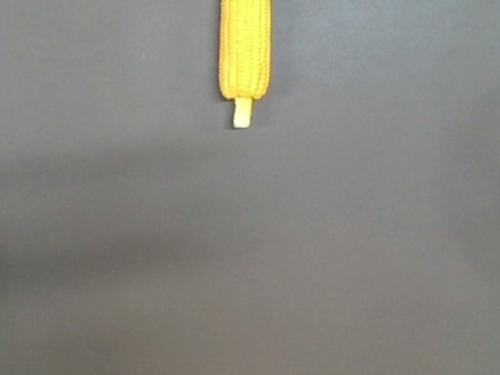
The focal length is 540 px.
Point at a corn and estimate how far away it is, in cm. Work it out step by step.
Location: (245, 6)
Edge pixels: (220, 15), (271, 15)
Apparent size = 271 − 220 = 51 px
Real size ≈ 4.9 cm
Depth = focal length × real size / apparent size = 540 × 4.9 / 51 = 51.9 cm
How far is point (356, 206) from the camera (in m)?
0.58
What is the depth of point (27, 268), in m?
0.61
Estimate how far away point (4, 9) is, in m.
0.55
